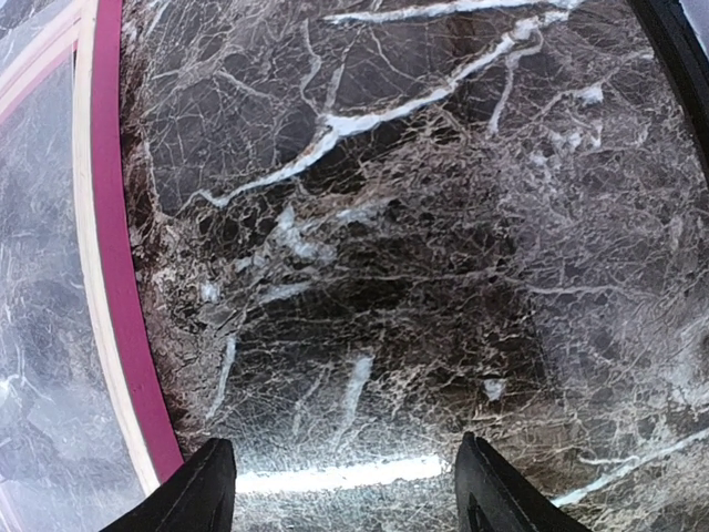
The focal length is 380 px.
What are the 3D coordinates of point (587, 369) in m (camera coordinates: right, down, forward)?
(0.082, 0.035, 0.107)

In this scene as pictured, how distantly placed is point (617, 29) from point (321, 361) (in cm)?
16.7

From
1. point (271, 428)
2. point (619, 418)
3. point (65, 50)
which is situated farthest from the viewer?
point (65, 50)

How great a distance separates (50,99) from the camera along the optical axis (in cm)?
17.6

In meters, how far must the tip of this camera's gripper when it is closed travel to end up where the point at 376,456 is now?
0.041

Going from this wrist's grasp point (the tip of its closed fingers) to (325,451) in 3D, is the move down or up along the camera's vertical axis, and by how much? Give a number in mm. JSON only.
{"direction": "down", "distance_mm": 19}

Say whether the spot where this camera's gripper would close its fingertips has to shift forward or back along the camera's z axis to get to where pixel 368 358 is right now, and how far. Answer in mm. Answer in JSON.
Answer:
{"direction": "forward", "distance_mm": 34}

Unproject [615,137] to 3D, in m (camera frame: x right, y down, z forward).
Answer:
(0.091, -0.043, 0.100)

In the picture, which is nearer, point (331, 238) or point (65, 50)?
point (331, 238)

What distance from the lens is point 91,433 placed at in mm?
176

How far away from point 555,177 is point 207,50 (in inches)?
5.80

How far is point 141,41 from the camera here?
152 mm

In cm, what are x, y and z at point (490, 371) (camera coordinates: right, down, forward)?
(4.8, 3.5, 11.7)

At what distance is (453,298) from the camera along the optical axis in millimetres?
119

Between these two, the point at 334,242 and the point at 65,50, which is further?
the point at 65,50

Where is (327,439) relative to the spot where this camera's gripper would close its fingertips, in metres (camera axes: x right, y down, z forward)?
(-0.007, 0.013, 0.040)

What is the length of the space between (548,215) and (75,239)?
21.7 cm

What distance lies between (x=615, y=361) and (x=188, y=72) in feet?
0.667

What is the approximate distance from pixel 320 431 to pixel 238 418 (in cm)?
3.6

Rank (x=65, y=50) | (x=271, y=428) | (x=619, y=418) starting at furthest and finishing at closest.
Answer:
(x=65, y=50), (x=271, y=428), (x=619, y=418)

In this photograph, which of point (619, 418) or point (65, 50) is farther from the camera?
point (65, 50)

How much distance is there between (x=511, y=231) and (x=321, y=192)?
65 mm

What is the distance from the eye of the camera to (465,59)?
0.113 metres

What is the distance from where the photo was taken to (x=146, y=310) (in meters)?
0.155

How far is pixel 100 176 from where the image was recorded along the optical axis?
0.475ft

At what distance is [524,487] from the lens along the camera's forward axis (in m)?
0.064

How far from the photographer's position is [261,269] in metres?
0.137
